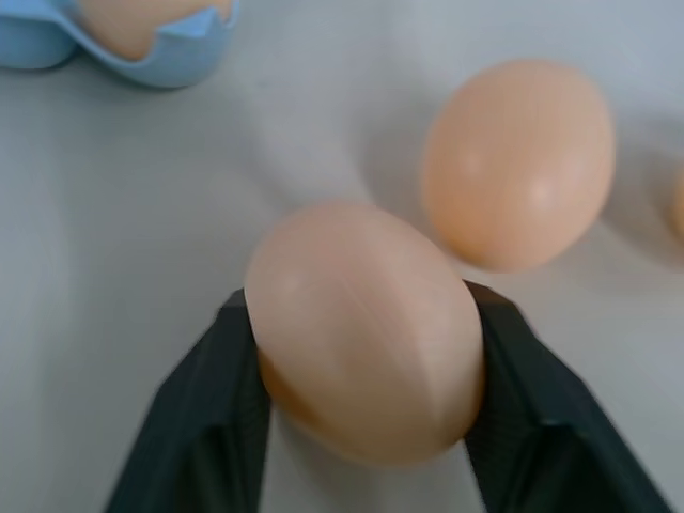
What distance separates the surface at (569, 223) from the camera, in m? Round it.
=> 0.08 m
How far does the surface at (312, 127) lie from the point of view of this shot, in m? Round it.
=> 0.13 m
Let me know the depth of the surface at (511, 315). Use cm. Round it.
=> 7 cm
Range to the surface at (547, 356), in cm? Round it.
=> 7 cm
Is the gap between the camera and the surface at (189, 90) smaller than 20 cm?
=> yes
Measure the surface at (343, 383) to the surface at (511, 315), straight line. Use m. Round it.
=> 0.03 m
